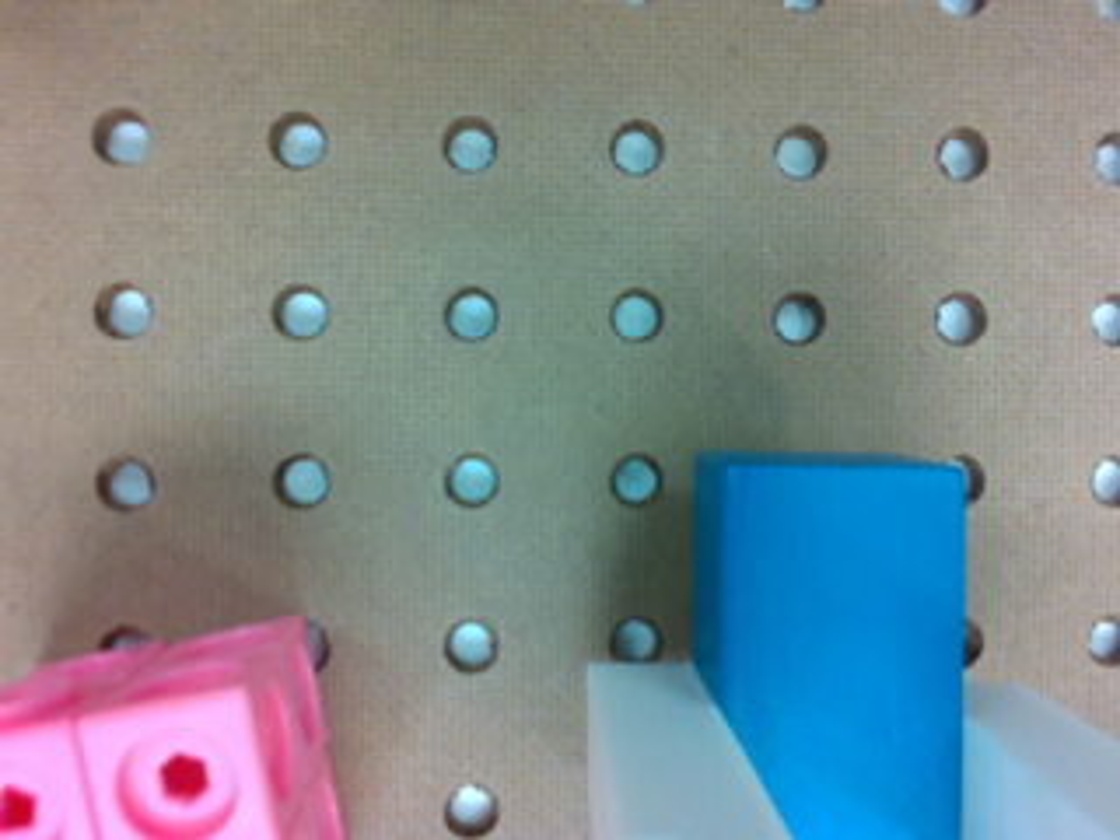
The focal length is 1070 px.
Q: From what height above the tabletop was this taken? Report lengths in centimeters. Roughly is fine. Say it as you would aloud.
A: Sixteen centimetres.
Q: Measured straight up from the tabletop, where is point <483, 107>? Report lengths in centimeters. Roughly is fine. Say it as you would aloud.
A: Zero centimetres.
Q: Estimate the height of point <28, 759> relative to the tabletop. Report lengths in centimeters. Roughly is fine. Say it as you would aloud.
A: Four centimetres.
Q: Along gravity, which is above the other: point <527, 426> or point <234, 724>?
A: Point <234, 724>.
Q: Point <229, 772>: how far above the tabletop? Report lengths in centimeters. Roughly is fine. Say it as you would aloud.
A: Four centimetres.
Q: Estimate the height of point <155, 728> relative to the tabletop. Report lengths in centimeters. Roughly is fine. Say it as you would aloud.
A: Four centimetres.
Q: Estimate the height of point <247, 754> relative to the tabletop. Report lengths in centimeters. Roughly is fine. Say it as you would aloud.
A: Four centimetres.
